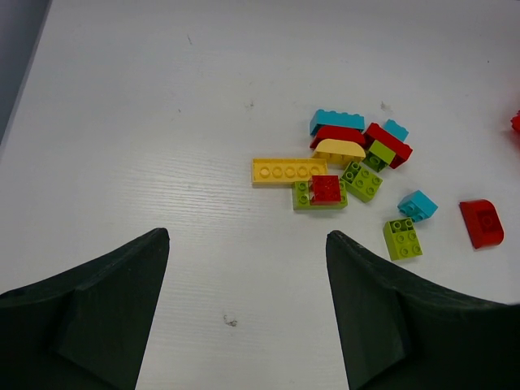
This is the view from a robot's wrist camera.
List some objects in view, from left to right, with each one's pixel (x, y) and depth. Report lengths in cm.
1. yellow toy brick: [264, 171], 38.6 cm
2. green toy brick: [301, 194], 37.3 cm
3. blue toy brick: [322, 118], 39.3 cm
4. red toy brick: [323, 189], 35.9 cm
5. yellow toy brick: [337, 152], 38.3 cm
6. red toy brick: [348, 134], 39.1 cm
7. green toy brick: [360, 182], 38.9 cm
8. red toy brick: [374, 132], 39.8 cm
9. green toy brick: [379, 156], 39.0 cm
10. blue toy brick: [391, 127], 40.5 cm
11. green toy brick: [401, 239], 37.5 cm
12. blue toy brick: [417, 205], 37.6 cm
13. red toy brick: [484, 227], 39.0 cm
14. red toy brick: [515, 122], 44.3 cm

